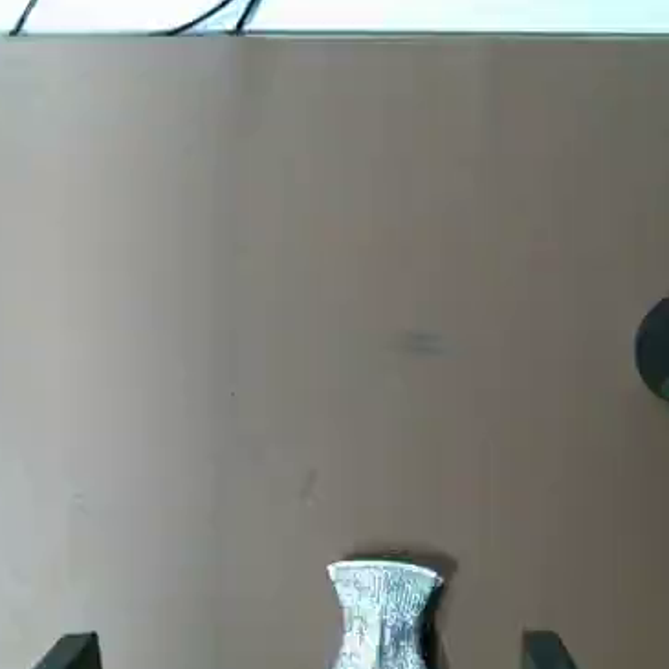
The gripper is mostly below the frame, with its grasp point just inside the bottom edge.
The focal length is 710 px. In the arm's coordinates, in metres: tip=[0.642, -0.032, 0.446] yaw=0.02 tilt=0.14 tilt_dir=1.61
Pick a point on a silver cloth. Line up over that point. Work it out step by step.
Silver cloth: pixel (383, 594)
Spot straight below the gripper: (350, 467)
Gap right in the image ~ 0.027 m
Gap up in the image ~ -0.105 m
Image right, in the arm's axes = (cos(yaw), sin(yaw)) = (cos(0.02), sin(0.02)) = (1.000, 0.020)
Image up, in the arm's axes = (-sin(yaw), cos(yaw)) = (-0.020, 1.000)
Move = gap right * image right + gap up * image up = 0.027 * (1.000, 0.020) + (-0.105) * (-0.020, 1.000) = (0.029, -0.104) m
New position = tip + move = (0.642, -0.032) + (0.029, -0.104) = (0.671, -0.136) m
Distance to move = sqrt(0.029**2 + (-0.104)**2) = 0.108 m
Lined up already (within 0.02 m)? 0.108 >= 0.02, so no
